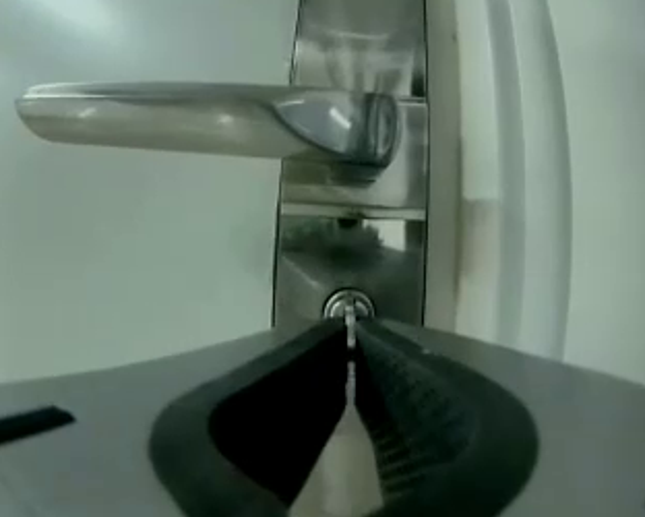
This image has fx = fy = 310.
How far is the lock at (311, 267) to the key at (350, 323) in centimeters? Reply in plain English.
I'd say 2.7 centimeters.

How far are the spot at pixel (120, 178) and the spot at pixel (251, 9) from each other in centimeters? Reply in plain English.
About 10.8 centimeters apart.

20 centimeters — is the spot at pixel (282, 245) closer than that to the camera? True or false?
True.

